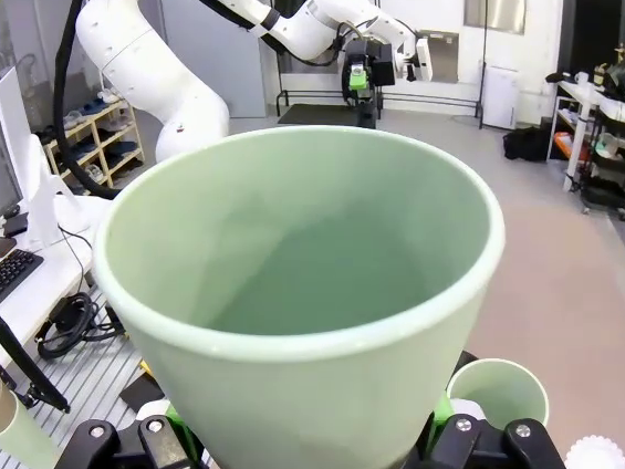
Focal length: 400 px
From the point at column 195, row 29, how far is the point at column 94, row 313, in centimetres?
362.7 centimeters.

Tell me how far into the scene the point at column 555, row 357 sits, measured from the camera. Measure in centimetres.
46.7 centimeters.

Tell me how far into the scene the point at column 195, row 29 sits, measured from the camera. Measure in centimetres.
351.4 centimeters.

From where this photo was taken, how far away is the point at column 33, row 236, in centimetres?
89.4 centimeters.

